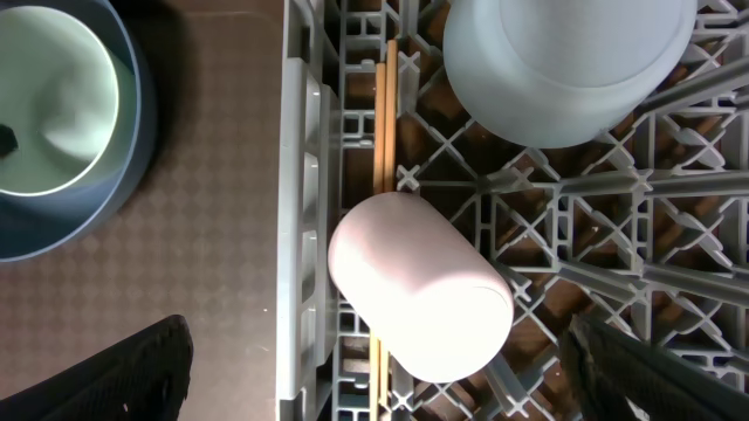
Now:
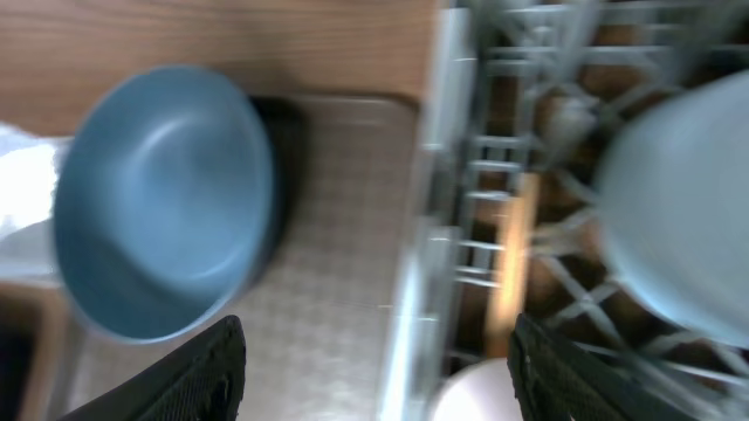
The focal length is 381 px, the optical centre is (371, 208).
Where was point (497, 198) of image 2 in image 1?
[365, 68]
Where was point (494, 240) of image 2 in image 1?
[367, 108]
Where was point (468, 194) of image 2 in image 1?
[340, 68]
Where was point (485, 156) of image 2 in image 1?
[350, 32]
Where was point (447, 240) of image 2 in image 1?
[320, 94]
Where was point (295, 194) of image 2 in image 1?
[176, 93]
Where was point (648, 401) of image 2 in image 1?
on the gripper
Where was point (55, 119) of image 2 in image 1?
out of view
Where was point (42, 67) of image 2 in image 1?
out of view
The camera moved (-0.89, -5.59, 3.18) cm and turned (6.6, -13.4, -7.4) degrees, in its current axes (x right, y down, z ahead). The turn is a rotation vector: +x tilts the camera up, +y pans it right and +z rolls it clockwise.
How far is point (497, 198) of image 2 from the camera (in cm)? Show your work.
In image 1: (365, 68)
Lens distortion: small
With the camera's turn undone = (365, 68) rotated by (-6.6, 13.4, 7.4) degrees = (469, 119)
Parallax in y = 119 - 198 = -79 px
Pixels from centre = 119 - 208 = -89 px
Depth = (focal length · move down - pixels from centre · move ahead) / parallax = (381 · (-5.59) - (-89) · 3.18) / (-79) = (-2129.79 - (-283.02)) / (-79) = -1846.77 / (-79) = 23.4 cm
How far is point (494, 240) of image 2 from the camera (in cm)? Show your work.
In image 1: (367, 108)
Lens distortion: small
With the camera's turn undone = (367, 108) rotated by (-6.6, 13.4, 7.4) degrees = (467, 158)
Parallax in y = 158 - 240 = -82 px
Pixels from centre = 158 - 208 = -50 px
Depth = (focal length · move down - pixels from centre · move ahead) / parallax = (381 · (-5.59) - (-50) · 3.18) / (-82) = (-2129.79 - (-159)) / (-82) = -1970.79 / (-82) = 24.0 cm
